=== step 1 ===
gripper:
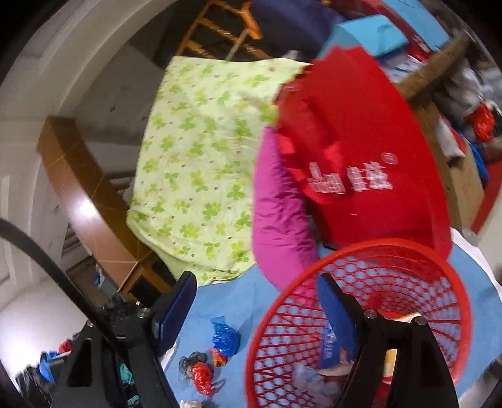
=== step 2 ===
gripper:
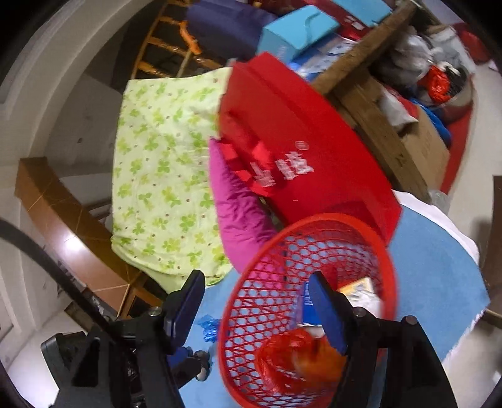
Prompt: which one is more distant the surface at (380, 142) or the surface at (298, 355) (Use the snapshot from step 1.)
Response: The surface at (298, 355), by depth.

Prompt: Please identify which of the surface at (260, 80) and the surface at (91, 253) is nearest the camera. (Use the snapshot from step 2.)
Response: The surface at (260, 80) is in front.

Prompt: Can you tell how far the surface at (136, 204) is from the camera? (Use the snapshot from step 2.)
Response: Estimated at 120.3 centimeters.

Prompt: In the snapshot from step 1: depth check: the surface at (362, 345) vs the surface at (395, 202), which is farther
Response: It would be the surface at (395, 202).

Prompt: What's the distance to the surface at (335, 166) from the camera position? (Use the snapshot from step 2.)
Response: Its depth is about 21.4 centimeters.

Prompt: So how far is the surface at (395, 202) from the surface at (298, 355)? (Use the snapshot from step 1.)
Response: It comes to 25.0 centimeters.

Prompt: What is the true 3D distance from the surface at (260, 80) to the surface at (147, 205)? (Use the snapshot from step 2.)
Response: Approximately 127.5 centimeters.

